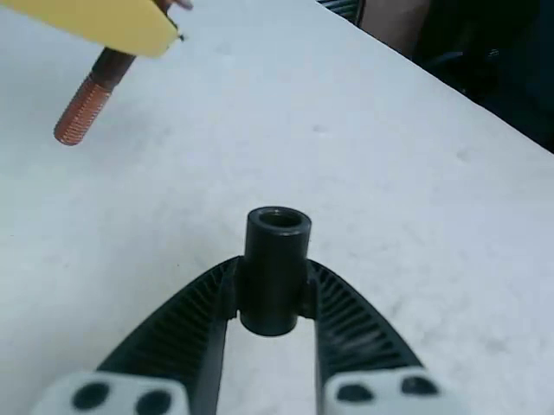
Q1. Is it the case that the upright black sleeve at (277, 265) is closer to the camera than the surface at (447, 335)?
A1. yes

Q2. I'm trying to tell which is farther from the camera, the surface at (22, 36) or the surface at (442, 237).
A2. surface at (22, 36)

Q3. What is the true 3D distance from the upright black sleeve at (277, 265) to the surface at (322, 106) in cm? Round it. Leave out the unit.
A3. 31

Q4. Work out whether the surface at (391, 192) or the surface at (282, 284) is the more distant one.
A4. surface at (391, 192)

